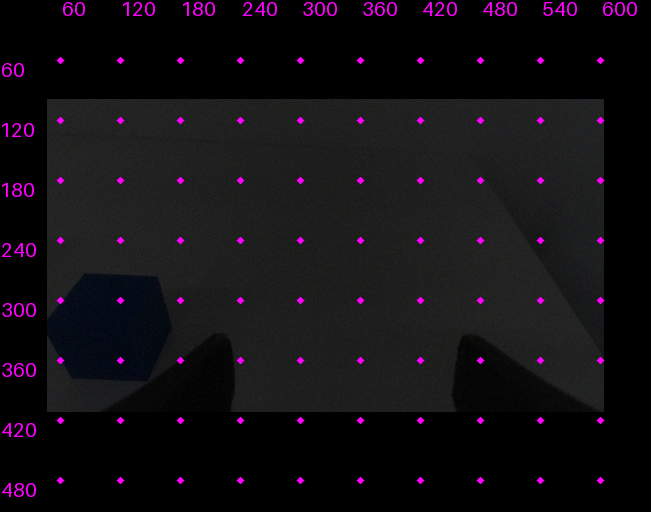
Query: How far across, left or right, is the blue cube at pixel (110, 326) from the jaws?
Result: From here, 13.7 centimeters to the left.
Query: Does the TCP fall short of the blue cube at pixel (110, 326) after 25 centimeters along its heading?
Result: no
